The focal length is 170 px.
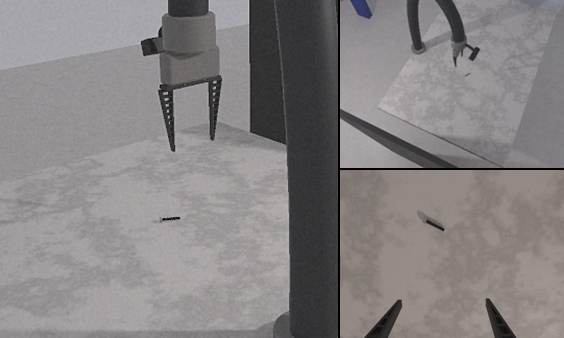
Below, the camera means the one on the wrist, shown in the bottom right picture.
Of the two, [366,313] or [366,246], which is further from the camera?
[366,313]

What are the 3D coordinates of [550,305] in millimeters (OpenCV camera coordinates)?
(169, 88, 298)

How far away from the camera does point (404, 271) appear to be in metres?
0.283

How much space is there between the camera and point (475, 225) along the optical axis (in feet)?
0.855

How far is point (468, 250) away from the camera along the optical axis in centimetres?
27.2

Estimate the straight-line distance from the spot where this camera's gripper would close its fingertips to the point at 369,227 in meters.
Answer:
0.189

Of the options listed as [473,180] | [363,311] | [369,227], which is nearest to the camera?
[473,180]

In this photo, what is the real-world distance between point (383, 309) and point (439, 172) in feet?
0.797

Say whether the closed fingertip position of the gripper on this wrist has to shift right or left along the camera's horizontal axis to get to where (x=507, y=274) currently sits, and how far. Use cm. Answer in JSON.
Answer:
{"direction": "right", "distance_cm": 9.7}

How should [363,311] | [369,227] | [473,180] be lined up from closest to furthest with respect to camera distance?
[473,180] → [369,227] → [363,311]

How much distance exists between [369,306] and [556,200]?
1.128 feet

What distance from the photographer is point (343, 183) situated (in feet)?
0.808

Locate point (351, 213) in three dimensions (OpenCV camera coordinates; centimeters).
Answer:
(-15.0, -6.1, 25.8)

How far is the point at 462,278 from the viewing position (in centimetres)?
28.6

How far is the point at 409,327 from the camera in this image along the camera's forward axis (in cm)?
31.5

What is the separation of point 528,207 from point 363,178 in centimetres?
24.0

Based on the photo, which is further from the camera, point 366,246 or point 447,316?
point 447,316

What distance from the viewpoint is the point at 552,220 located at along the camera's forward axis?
0.843 feet

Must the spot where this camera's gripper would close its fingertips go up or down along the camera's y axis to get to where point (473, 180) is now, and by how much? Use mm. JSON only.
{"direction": "up", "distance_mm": 143}

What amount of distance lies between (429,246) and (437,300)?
0.316 ft

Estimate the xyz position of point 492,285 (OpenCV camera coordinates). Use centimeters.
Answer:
(6.8, 5.3, 28.8)

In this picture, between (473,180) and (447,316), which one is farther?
(447,316)

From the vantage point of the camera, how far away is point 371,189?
0.814 ft

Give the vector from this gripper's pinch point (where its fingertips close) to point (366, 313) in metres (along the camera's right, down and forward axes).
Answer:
(-0.145, 0.067, 0.167)

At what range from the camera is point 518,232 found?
0.262 m

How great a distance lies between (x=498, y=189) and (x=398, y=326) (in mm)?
284

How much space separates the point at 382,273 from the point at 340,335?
0.155 metres
